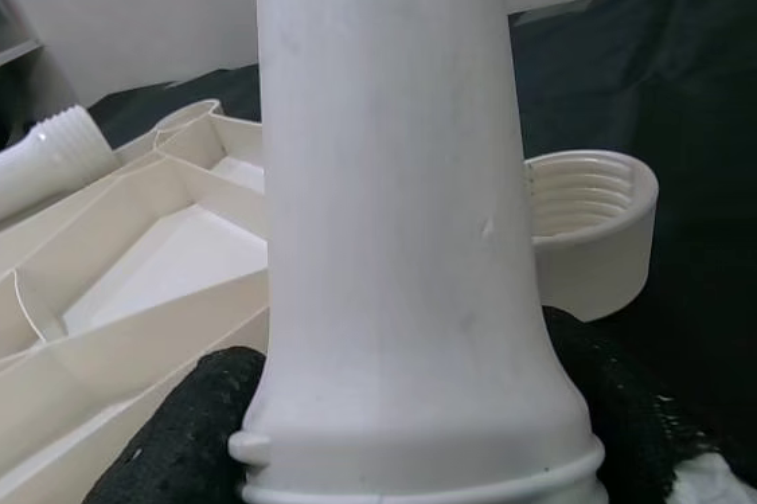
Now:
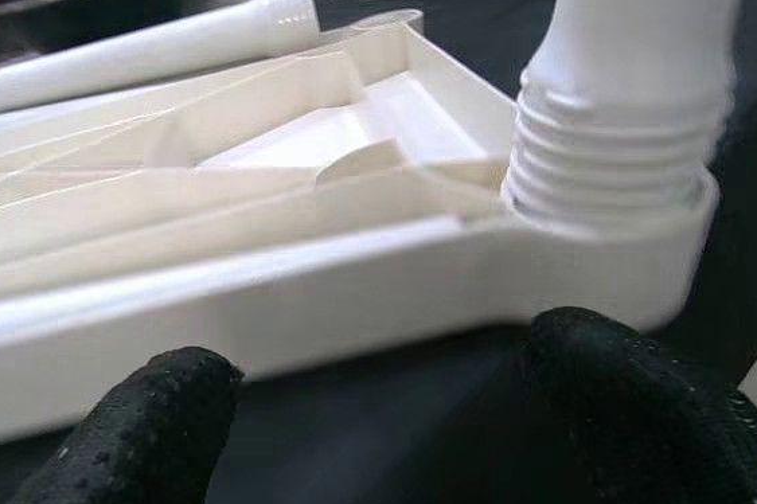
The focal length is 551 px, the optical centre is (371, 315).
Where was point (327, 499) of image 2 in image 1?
out of view
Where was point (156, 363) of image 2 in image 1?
on the gripper
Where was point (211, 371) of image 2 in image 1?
on the gripper
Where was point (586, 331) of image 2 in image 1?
on the gripper
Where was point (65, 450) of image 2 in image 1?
on the gripper
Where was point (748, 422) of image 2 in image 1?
on the gripper
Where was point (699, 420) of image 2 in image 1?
on the gripper
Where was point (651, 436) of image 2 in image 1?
on the gripper
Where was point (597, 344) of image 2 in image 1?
on the gripper
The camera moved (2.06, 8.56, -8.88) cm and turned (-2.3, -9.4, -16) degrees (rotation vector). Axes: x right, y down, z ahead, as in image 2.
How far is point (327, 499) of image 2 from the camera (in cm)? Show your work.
In image 1: out of view, so can't triangulate
Depth ≈ 13.1 cm
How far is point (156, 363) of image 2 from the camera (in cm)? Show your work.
In image 1: it moves with the camera, so can't triangulate
Depth ≈ 8.8 cm
